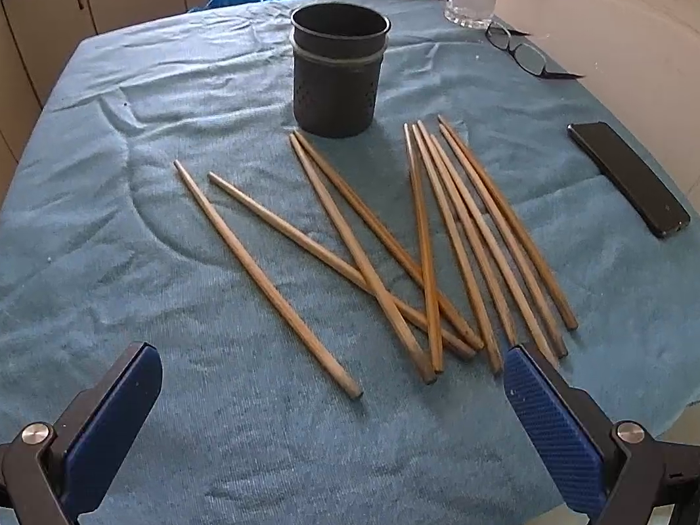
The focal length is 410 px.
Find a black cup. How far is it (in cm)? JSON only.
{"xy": [341, 74], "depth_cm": 30.1}
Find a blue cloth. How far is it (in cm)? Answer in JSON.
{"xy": [180, 448], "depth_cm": 18.3}
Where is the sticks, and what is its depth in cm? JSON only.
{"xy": [423, 244], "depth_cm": 26.8}
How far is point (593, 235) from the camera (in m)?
0.291
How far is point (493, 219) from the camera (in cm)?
29.7
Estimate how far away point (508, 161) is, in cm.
34.6
